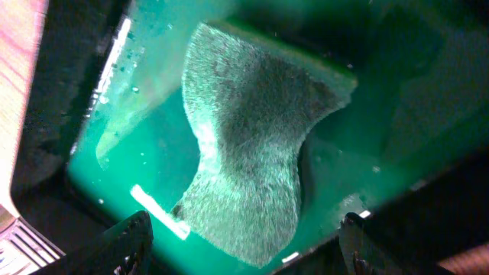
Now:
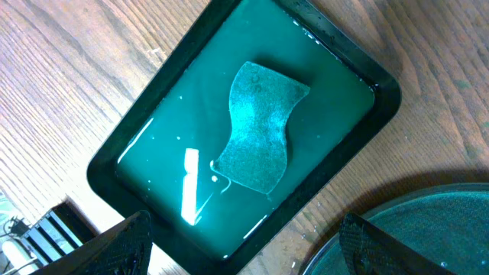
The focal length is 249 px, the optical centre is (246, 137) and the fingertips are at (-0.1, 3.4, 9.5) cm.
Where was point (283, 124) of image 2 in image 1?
[293, 155]
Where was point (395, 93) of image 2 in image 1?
out of view
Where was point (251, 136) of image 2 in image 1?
[225, 179]
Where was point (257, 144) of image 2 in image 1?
[238, 195]
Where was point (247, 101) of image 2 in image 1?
[210, 115]
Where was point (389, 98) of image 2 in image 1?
out of view
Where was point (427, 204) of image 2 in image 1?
out of view
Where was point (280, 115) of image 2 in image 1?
[282, 141]
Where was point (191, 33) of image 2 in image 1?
out of view
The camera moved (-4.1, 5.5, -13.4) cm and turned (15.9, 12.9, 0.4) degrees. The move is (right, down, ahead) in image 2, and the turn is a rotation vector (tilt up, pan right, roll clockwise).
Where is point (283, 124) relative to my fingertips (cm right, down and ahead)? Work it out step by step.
In image 1: (293, 155)
Lens distortion: small
Corrected for the turn = (293, 155) rotated by (-15.9, -12.9, -0.4) degrees = (238, 227)
Disparity in y = 227 - 124 = 103 px
Pixels from centre = 227 - 137 = 90 px
Depth = (focal length * move down - pixels from centre * move ahead) / disparity = (249 * 5.5 - 90 * (-13.4)) / 103 = (1369.5 - (-1206)) / 103 = 2575.5 / 103 = 25.0 cm
Right of the camera = (x - centre x) * depth / focal length = (283 - 246) * 25.0 / 249 = 3.7 cm
Down from the camera = (y - centre y) * depth / focal length = (124 - 137) * 25.0 / 249 = -1.3 cm
From the fingertips = (right, down, depth) - fingertips = (3.7, -1.3, 25.0) - (-0.1, 3.4, 9.5) = (3.8, -4.7, 15.5) cm
Would the fingertips close on that exact spot? no
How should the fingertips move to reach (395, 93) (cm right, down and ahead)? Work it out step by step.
In image 1: out of view, so can't triangulate
Estimated depth ~ 21.8 cm
Right of the camera ~ 13.2 cm
Down from the camera ~ -3.9 cm
From the fingertips = (right, down, depth) - fingertips = (13.2, -3.9, 21.8) - (-0.1, 3.4, 9.5) = (13.3, -7.3, 12.3) cm
Would the fingertips close on that exact spot? no
